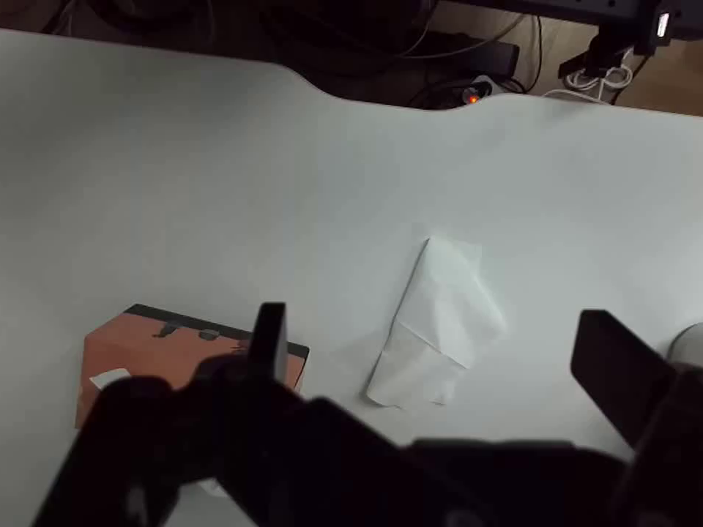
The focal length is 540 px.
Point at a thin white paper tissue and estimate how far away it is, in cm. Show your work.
Pixel: (448, 324)
Edges: (417, 403), (480, 248)
Apparent size = √((480 − 417)² + (403 − 248)²) = 167 px
Real size ≈ 21.5 cm
Depth = focal length × real size / apparent size = 540 × 21.5 / 167 = 69.5 cm
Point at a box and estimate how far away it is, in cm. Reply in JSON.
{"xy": [151, 341], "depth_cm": 61.3}
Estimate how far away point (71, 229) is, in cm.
69.3
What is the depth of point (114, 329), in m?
0.621
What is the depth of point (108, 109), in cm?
65.4
